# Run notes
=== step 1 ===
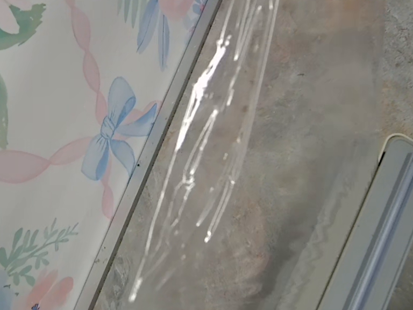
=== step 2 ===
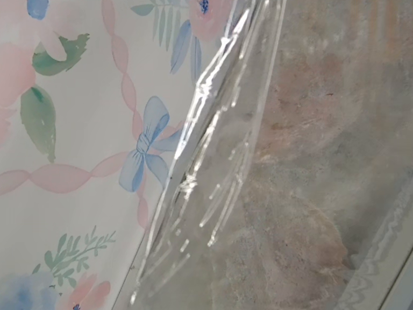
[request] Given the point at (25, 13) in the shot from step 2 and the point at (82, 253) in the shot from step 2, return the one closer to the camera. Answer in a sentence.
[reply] Pretty sure it's the point at (25, 13) in the shot from step 2.
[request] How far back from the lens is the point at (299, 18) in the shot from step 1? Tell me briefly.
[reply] Maybe 57 cm.
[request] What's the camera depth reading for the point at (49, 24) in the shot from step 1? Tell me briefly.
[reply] 37 cm, roughly.
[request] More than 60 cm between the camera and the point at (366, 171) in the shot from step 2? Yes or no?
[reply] No
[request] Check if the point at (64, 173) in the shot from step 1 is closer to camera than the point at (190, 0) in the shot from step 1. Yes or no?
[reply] Yes
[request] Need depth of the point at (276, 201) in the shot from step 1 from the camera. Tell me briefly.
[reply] Somewhere near 48 cm.
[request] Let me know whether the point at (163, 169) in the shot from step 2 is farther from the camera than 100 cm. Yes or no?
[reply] No
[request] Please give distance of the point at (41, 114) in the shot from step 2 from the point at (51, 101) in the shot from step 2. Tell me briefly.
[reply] 2 cm or so.
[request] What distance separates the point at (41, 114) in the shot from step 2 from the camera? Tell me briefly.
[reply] Approximately 39 cm.
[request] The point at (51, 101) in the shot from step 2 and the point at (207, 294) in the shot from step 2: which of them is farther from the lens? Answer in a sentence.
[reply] The point at (207, 294) in the shot from step 2 lies farther out.
